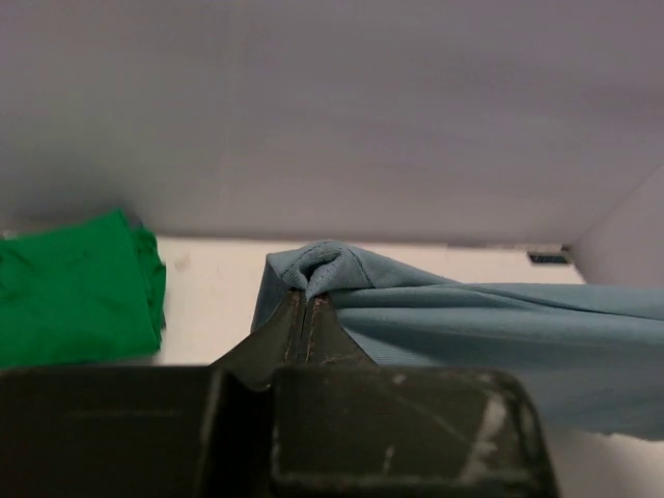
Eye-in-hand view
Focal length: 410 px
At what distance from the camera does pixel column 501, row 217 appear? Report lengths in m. roughly 0.824 meters
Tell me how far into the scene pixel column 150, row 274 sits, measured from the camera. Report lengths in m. roughly 0.569 meters
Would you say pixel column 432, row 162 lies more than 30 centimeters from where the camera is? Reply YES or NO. YES
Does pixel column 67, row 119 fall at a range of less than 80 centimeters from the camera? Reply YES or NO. YES
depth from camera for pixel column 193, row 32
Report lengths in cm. roughly 46.0 centimeters
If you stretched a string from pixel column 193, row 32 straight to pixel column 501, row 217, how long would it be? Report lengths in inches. roughly 25.6 inches
